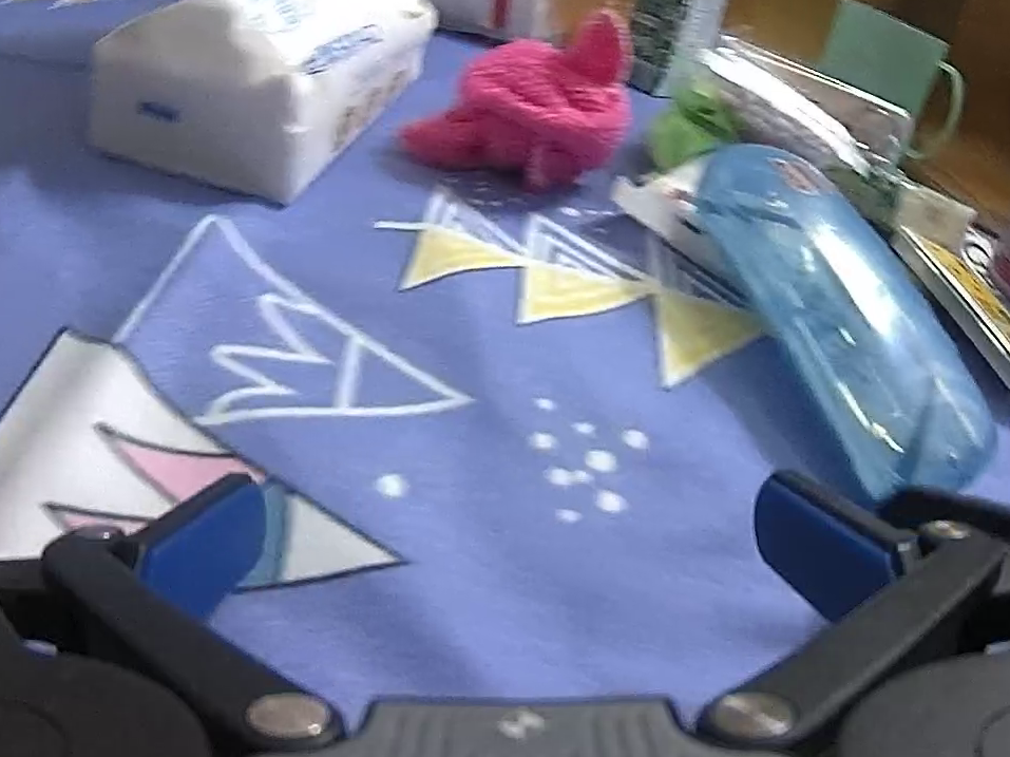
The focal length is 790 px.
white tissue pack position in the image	259,69
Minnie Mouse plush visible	False
